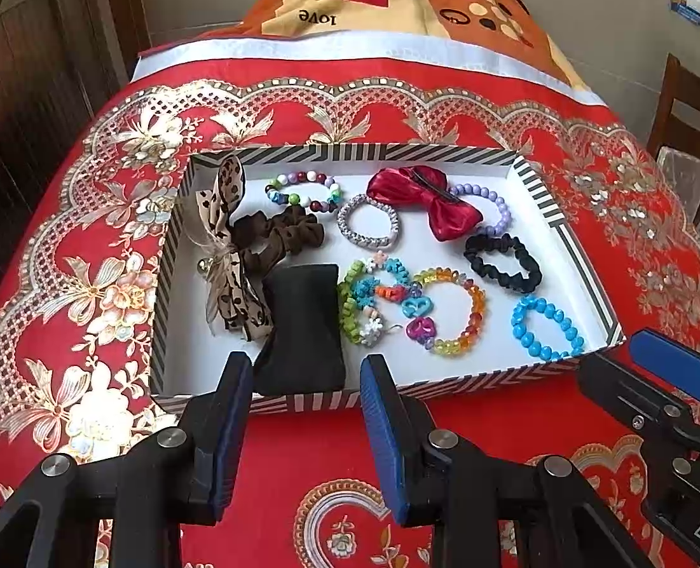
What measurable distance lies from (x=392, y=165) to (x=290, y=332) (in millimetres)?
221

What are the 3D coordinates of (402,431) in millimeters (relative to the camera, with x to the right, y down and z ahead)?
(13, 34, 86)

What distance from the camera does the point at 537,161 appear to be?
1.402ft

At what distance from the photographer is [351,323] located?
10.56 inches

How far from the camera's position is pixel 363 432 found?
0.759 feet

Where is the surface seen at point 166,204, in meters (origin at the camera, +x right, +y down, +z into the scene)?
(-0.168, -0.074, 0.330)

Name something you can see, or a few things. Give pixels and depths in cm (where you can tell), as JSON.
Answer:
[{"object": "rainbow bead bracelet", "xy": [454, 312]}, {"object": "purple bead bracelet", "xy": [489, 206]}, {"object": "red floral bedspread", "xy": [67, 303], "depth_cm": 25.8}, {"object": "striped tray", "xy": [541, 194], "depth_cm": 34.0}]

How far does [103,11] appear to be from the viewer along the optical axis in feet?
1.602

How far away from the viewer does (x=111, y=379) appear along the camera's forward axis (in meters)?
0.230

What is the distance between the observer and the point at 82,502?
0.057 meters

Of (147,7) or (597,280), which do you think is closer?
(597,280)

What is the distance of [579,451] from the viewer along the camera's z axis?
230 mm

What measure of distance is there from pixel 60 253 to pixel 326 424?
279 mm

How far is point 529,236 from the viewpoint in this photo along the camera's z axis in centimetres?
34.5

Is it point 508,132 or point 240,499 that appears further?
point 508,132

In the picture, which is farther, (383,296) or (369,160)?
(369,160)

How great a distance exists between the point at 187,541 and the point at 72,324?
0.610 feet

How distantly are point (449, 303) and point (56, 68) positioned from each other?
0.669 meters
